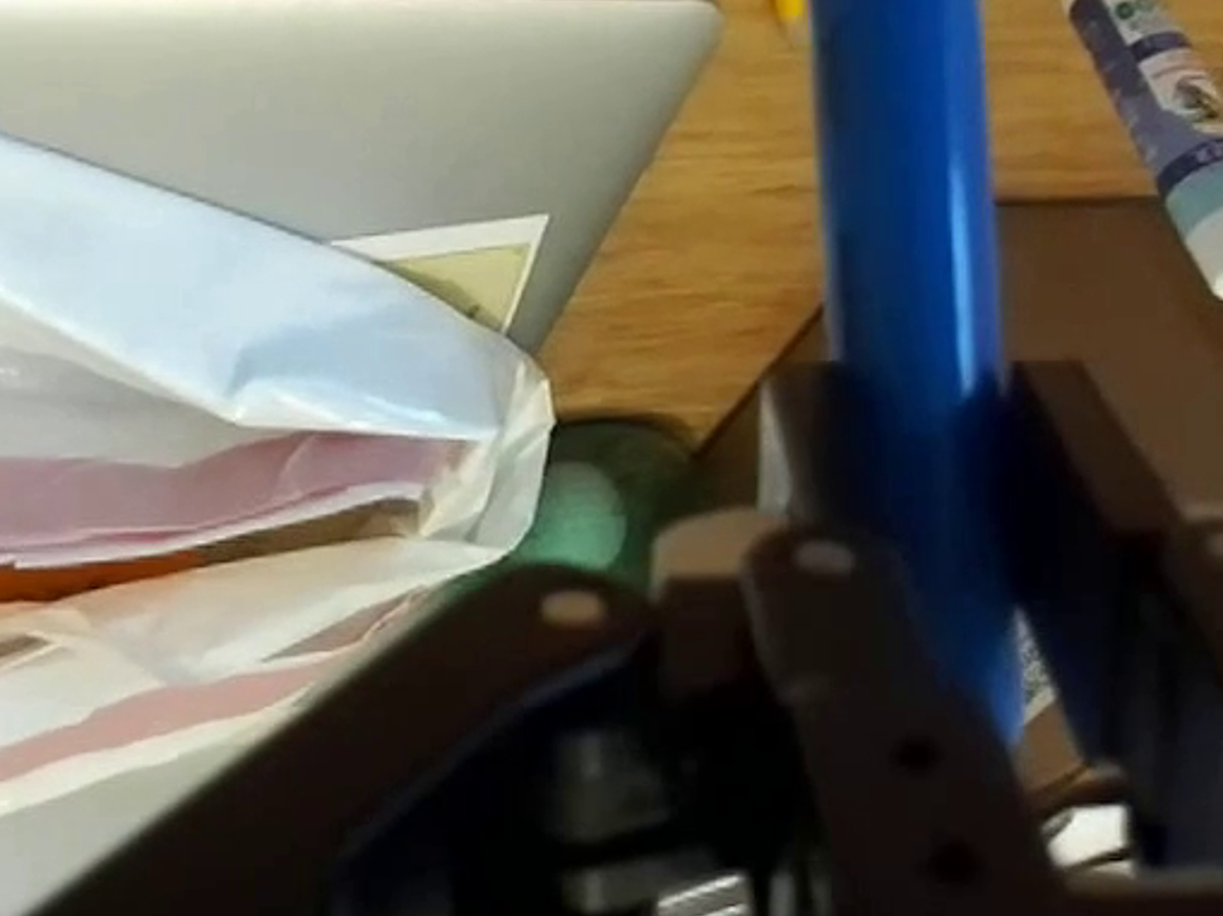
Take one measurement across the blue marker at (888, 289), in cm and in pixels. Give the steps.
True span ≈ 1.5 cm
Opposite edges: (828, 293), (998, 282)
Span in the image = sqrt((998 - 828)^2 + (293 - 282)^2) = 170 px
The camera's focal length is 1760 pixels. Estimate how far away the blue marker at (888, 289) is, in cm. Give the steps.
Depth = focal length * true span / span in the image = 1760 * 1.5 / 170 = 15.5 cm
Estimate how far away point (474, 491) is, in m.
0.474
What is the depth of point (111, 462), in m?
0.417
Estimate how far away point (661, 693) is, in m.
0.119
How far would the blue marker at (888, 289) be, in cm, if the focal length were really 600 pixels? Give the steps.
Depth = focal length * true span / span in the image = 600 * 1.5 / 170 = 5.3 cm
